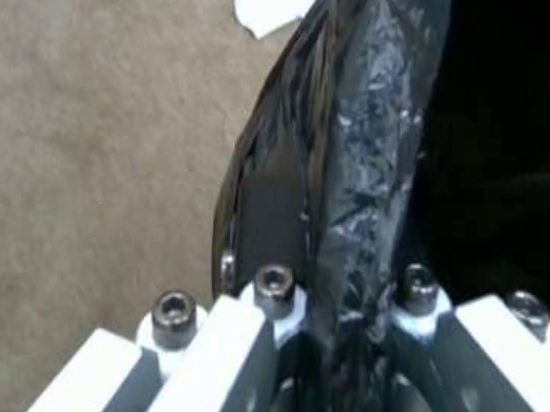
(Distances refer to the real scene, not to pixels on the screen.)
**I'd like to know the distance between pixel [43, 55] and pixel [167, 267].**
~24.1 cm

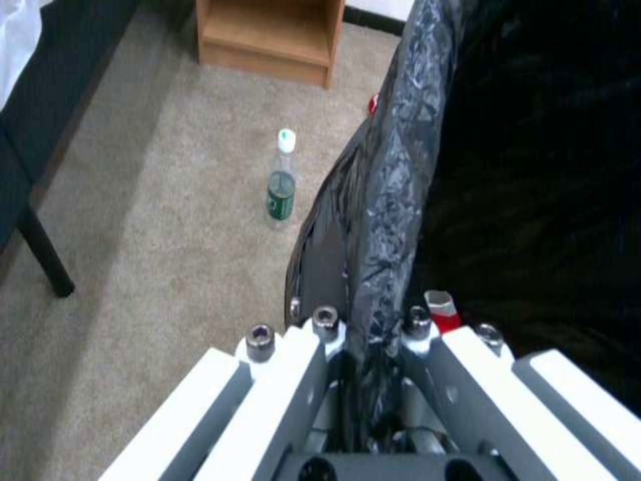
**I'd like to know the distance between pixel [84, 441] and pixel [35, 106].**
~34.3 cm

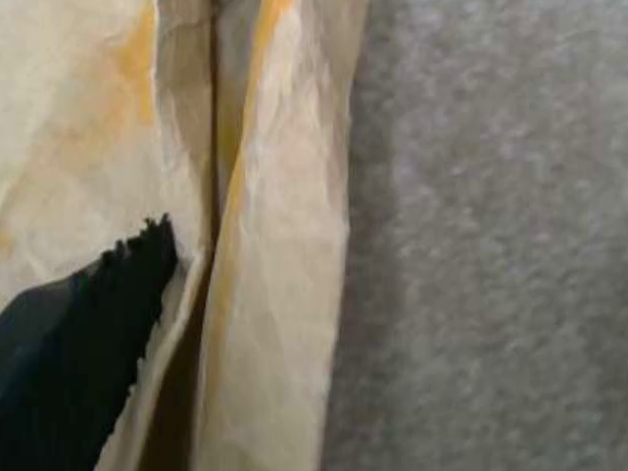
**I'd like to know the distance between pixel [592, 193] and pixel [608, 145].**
~1.1 cm

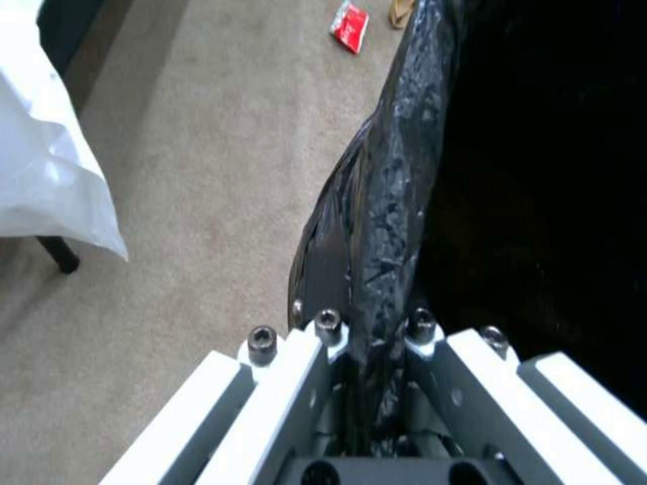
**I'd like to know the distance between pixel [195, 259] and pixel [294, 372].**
~56.3 cm

